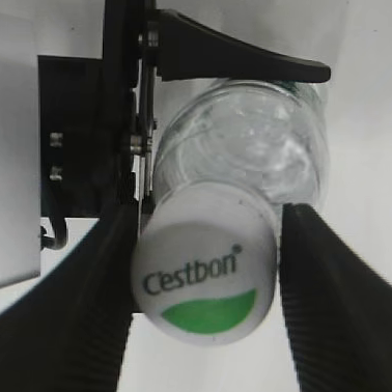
Is the bottle near (244, 139) to your left, gripper-wise? (yes/no)
No.
how far in front of the tool tip is the bottle near (244, 139), along the approach
3.7 centimetres.
Is the cap near (207, 258) at a distance of less than 5 centimetres from the tips of the gripper fingers? (yes/no)
Yes.
For alignment with the bottle near (244, 139), how much vertical motion in the tool frame does the gripper need?
0.9 centimetres up.
